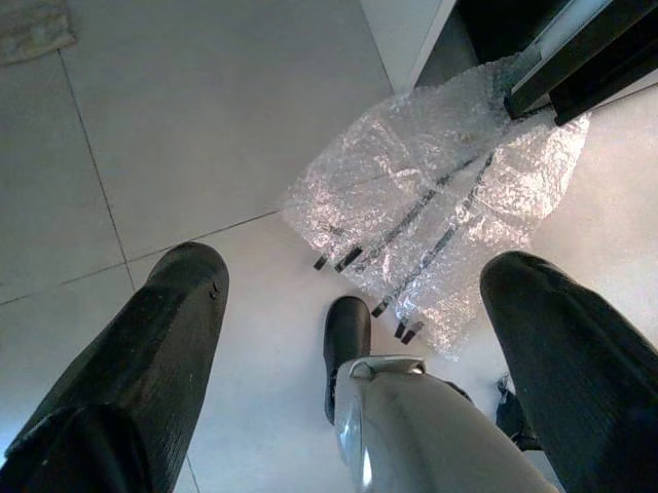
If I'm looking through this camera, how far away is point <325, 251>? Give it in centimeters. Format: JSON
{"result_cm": 64.2}
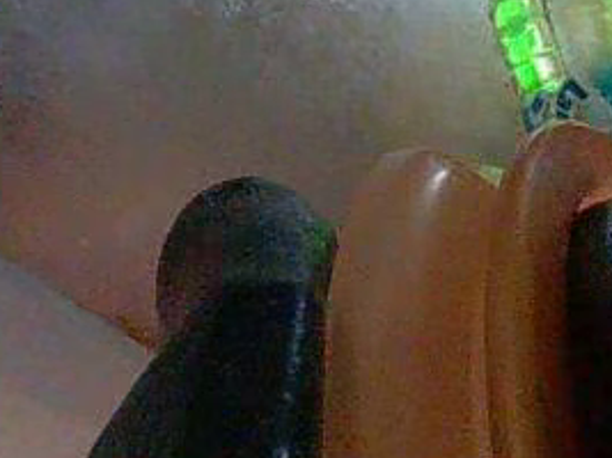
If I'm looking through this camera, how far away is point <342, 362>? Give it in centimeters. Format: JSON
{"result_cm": 7.9}
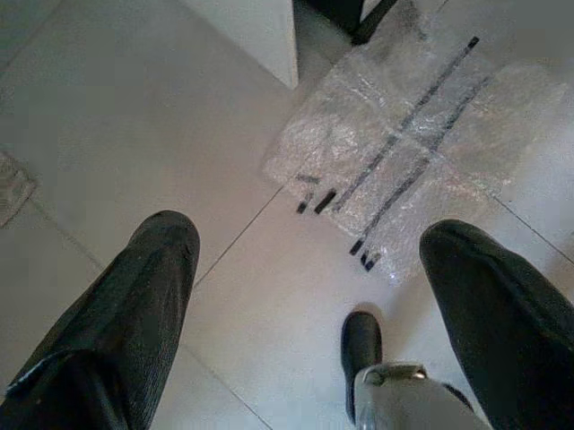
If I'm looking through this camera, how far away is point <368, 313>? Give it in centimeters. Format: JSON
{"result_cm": 64.0}
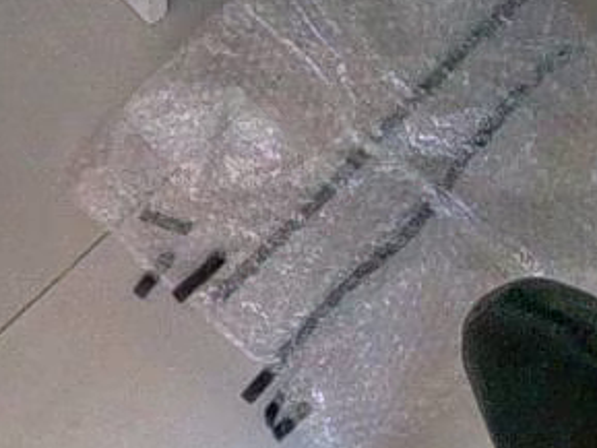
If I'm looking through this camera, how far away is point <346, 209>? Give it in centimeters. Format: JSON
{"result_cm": 68.8}
